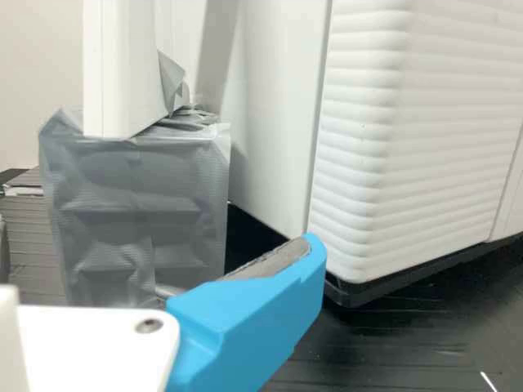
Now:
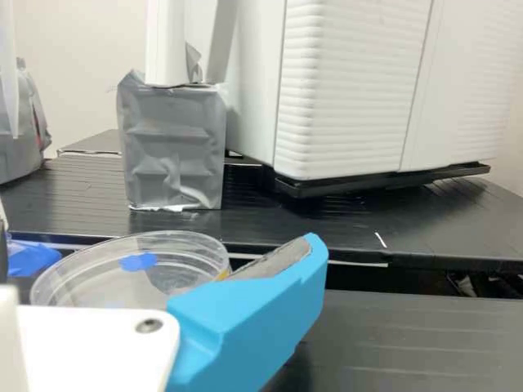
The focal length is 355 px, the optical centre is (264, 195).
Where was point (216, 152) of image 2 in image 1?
[213, 232]
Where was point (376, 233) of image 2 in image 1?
[482, 372]
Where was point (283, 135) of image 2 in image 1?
[324, 209]
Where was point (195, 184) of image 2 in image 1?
[180, 280]
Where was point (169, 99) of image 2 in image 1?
[131, 154]
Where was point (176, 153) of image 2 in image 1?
[148, 237]
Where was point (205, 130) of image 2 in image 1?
[194, 200]
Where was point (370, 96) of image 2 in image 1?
[466, 142]
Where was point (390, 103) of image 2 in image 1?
[490, 148]
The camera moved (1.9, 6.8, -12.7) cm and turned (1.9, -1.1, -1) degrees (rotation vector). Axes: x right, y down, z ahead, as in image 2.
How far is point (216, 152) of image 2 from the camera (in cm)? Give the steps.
Same point in image 1: (213, 232)
Lens distortion: small
Corrected for the turn = (213, 232) rotated by (-1.9, 1.1, 1) degrees = (219, 243)
Disparity in y = 243 - 152 = 91 px
Pixels from centre = 243 - 195 = 48 px
Depth = (focal length * move down - pixels from centre * move ahead) / disparity = (355 * 6.8 - 48 * (-12.7)) / 91 = (2414 - (-609.6)) / 91 = 3023.6 / 91 = 33.2 cm
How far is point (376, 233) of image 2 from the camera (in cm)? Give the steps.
Same point in image 1: (482, 372)
Lens distortion: small
Corrected for the turn = (482, 372) rotated by (-1.9, 1.1, 1) degrees = (492, 393)
Disparity in y = 393 - 233 = 160 px
Pixels from centre = 393 - 195 = 198 px
Depth = (focal length * move down - pixels from centre * move ahead) / disparity = (355 * 6.8 - 198 * (-12.7)) / 160 = (2414 - (-2514.6)) / 160 = 4928.6 / 160 = 30.8 cm
